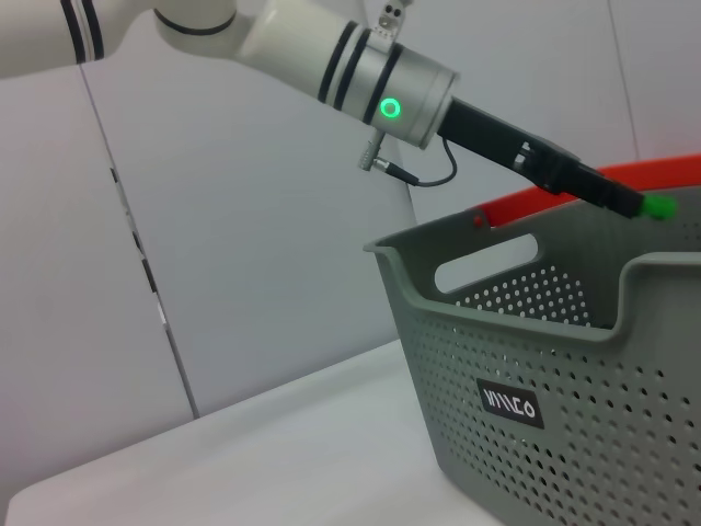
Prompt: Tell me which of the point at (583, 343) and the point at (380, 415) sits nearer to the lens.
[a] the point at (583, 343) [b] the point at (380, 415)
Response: a

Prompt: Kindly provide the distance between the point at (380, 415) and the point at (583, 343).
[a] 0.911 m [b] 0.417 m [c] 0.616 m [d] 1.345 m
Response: b

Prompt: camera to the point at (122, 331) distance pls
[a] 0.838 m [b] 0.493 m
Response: a

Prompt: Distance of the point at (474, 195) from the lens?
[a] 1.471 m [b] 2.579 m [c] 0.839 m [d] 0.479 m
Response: c

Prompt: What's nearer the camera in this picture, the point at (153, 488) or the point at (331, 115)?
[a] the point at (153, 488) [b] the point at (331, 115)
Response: a

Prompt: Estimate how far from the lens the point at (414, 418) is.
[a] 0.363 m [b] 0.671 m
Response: b

